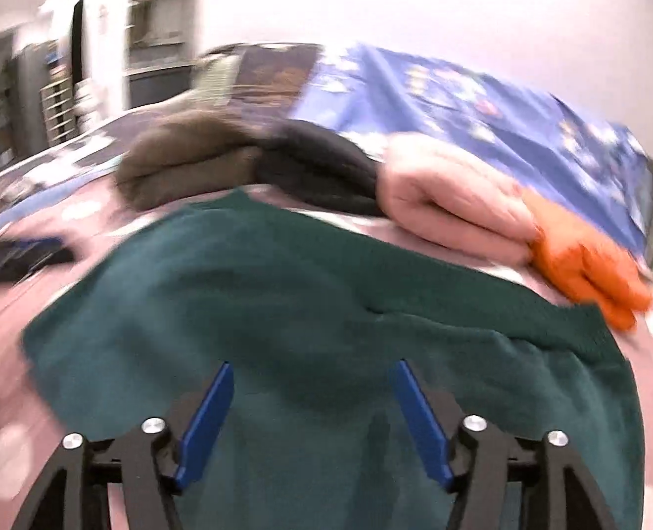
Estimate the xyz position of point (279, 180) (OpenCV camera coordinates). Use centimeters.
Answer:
(-6.3, -11.6, 40.0)

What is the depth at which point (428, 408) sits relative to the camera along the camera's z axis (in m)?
0.080

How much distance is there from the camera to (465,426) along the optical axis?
0.219 feet

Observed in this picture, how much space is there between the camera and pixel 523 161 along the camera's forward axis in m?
0.844

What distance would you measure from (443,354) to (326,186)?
11.40 inches

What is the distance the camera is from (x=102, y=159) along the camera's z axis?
0.590m

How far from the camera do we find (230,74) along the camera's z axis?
1207mm

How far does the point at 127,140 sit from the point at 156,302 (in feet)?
2.688

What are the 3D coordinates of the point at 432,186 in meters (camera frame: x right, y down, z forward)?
(0.120, -0.091, 0.321)

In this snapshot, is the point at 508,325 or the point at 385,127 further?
the point at 385,127

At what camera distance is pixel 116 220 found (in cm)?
39.7

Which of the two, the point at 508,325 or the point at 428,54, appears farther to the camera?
the point at 428,54

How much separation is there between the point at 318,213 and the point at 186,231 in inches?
8.27

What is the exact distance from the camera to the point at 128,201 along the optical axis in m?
0.415

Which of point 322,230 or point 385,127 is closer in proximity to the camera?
point 322,230

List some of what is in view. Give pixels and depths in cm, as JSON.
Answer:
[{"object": "garment", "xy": [301, 321], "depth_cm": 17.1}]

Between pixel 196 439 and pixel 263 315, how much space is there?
0.349ft

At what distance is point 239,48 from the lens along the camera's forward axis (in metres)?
1.174
